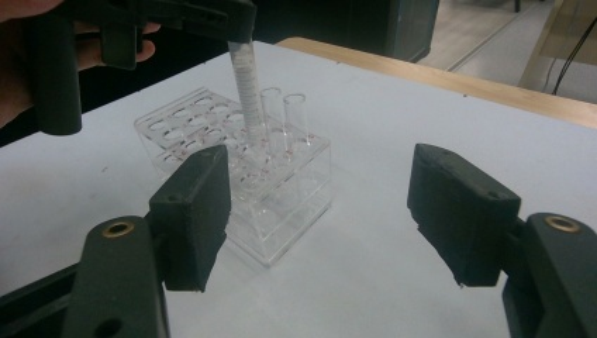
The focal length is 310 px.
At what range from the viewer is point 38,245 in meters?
0.262

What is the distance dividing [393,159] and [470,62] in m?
2.142

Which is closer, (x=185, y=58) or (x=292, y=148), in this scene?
(x=292, y=148)

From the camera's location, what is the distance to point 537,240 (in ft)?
0.202

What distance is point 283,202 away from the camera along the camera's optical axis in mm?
225

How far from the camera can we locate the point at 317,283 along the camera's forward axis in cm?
21.8

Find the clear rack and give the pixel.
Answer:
(282, 204)

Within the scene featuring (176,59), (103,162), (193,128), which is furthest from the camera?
(176,59)

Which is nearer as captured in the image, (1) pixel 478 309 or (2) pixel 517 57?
(1) pixel 478 309

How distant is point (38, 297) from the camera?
60 millimetres

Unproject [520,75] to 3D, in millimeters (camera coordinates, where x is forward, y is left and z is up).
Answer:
(1862, -1362, 573)

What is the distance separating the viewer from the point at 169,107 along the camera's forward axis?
28.2 centimetres

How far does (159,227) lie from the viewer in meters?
0.070

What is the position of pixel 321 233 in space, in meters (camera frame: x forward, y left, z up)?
(0.252, -0.019, -0.053)

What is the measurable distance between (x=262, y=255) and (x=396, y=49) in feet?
5.316

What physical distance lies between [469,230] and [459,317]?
0.155 meters

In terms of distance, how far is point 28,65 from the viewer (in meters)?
0.185

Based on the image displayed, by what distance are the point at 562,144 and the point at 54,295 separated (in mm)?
406
